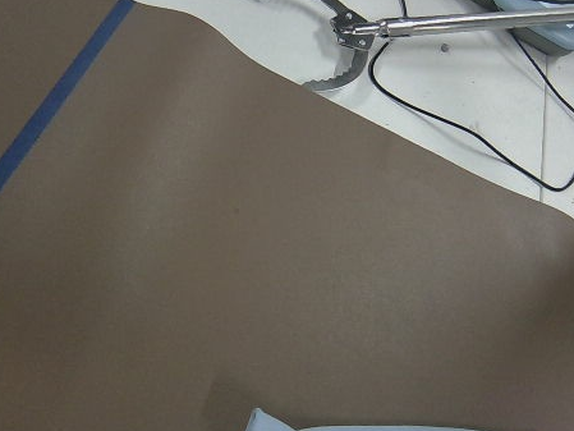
camera to pixel [543, 85] distance pls
Reply in plain English. The estimated depth of pixel [543, 85] from the camera is 0.716 meters.
Range to pixel [542, 128]? Reply in plain English. The distance between the lens and pixel [542, 128] is 0.674 meters.
Distance of pixel [543, 85] relative to pixel [60, 118]? Reply in plain English. The distance of pixel [60, 118] from pixel [543, 85] is about 0.585 meters.
Camera-to-pixel [522, 312] range? Reply in plain English. The camera's distance to pixel [522, 312] comes out to 0.388 meters.
which is nearer, pixel [458, 275] or pixel [60, 118]
Reply in plain English. When pixel [458, 275] and pixel [60, 118] are compared by distance to the camera, the closer is pixel [60, 118].
What distance is pixel [519, 412] from the camera at? Reply in plain English. Measured from the camera, pixel [519, 412] is 0.351 meters away.
i need the depth for pixel [293, 225]
Reply in plain English. The z-distance from the camera to pixel [293, 225] is 0.354 meters.
